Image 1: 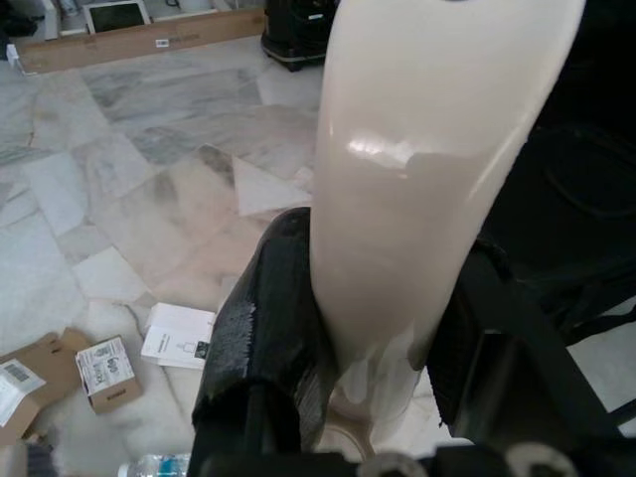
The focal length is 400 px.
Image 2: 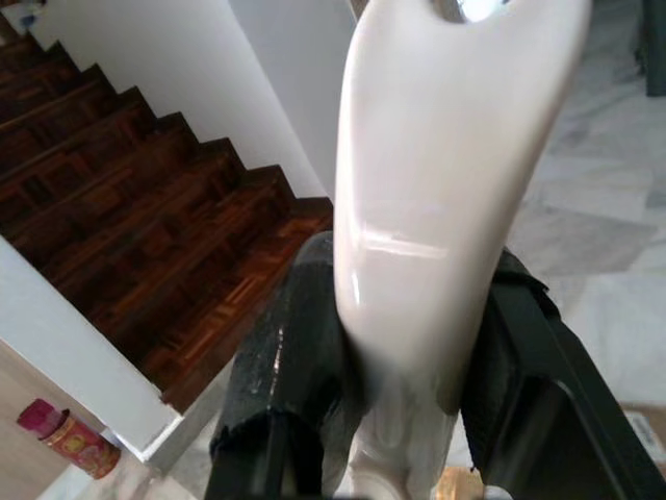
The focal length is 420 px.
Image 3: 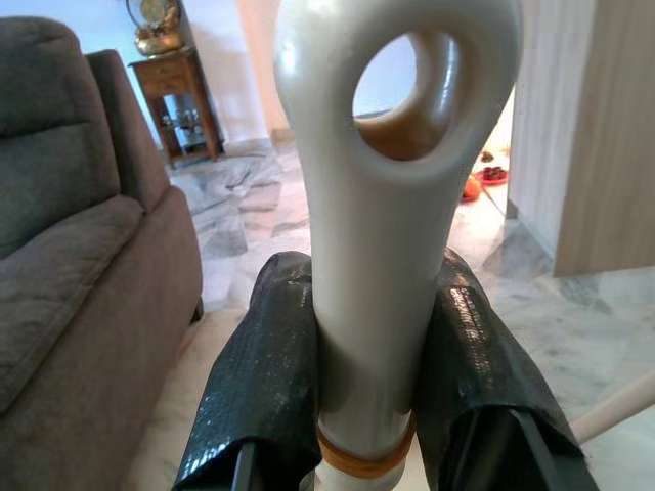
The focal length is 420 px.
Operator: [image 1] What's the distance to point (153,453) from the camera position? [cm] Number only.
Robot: 70.3
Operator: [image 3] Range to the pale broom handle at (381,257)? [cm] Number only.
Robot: 6.0
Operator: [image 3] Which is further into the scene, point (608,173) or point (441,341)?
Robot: point (608,173)
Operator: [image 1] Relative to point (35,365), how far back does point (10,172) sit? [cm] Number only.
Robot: 39.1
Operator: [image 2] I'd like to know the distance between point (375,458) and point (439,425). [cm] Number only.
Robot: 1.3
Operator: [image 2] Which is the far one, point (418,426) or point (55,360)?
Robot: point (55,360)
